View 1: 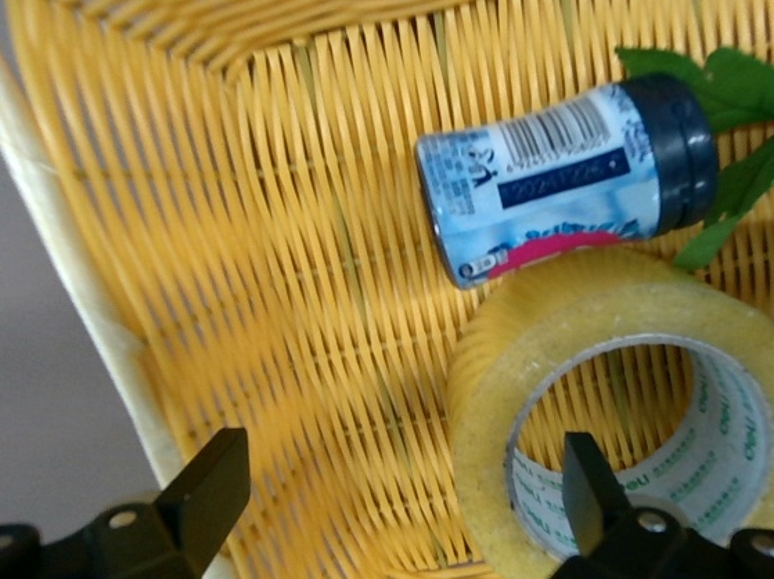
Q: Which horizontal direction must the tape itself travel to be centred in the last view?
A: left
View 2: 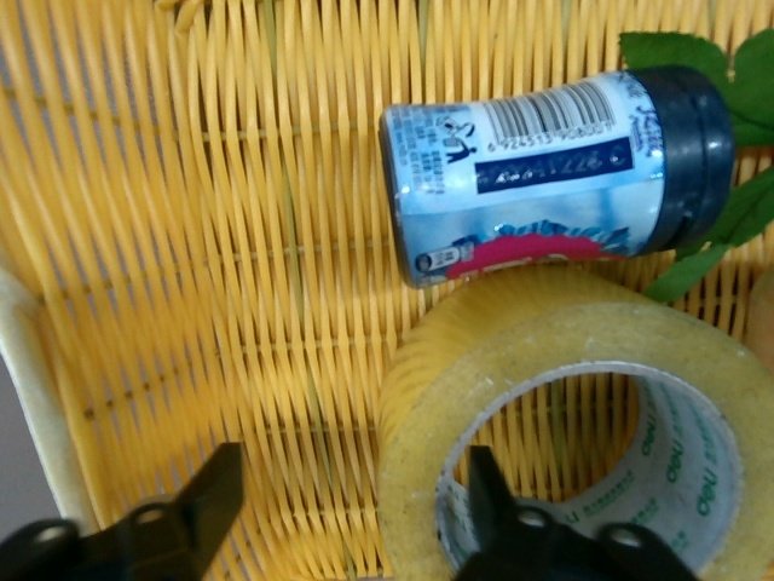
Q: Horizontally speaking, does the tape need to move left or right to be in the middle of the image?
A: left
